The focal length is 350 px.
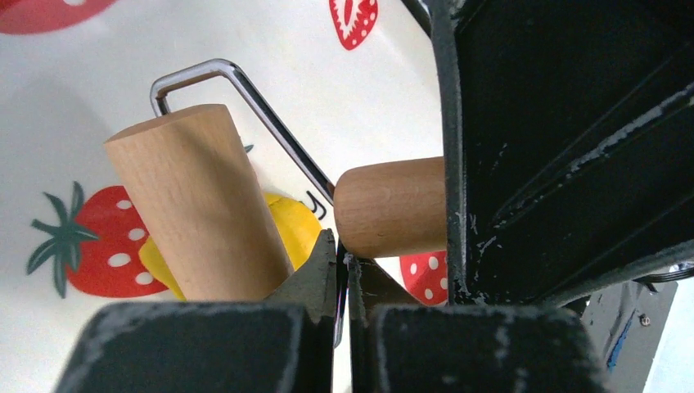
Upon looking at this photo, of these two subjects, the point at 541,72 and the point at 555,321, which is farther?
the point at 541,72

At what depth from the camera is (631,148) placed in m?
0.062

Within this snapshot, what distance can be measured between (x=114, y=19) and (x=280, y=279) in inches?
5.09

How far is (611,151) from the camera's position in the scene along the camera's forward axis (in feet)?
0.207

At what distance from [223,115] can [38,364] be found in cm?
11.7

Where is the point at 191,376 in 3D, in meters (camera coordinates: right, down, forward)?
(-0.014, 0.016, 0.031)

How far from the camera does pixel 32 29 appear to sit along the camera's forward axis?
13.4 cm

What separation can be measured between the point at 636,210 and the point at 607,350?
32.6 centimetres

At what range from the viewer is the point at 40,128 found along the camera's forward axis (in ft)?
0.439

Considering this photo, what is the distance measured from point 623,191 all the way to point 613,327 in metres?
0.330

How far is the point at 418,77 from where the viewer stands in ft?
0.721

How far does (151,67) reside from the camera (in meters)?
0.152

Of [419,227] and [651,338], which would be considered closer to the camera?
[419,227]

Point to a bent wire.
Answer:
[245, 87]

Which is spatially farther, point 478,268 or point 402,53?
point 402,53

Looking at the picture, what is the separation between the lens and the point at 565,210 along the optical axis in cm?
7.0

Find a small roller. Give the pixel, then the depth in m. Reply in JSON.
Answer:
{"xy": [196, 210], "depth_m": 0.110}

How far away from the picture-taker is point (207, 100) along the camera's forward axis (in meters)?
0.162

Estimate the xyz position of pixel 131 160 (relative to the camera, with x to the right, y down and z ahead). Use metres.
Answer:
(-0.065, -0.011, 0.104)
